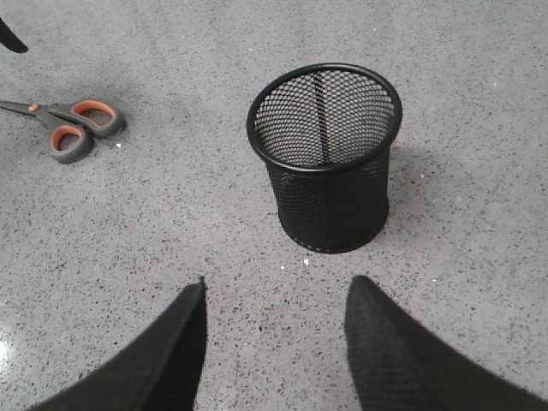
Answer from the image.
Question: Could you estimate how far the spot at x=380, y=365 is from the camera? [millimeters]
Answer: Approximately 85mm.

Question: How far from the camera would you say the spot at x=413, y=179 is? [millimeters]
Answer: Approximately 321mm.

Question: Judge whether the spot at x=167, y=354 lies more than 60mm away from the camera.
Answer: Yes.

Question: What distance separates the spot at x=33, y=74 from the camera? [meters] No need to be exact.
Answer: Approximately 0.51m.

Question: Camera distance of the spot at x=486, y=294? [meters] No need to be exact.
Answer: Approximately 0.26m.

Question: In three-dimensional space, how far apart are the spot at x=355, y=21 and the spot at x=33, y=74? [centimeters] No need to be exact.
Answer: Approximately 39cm.

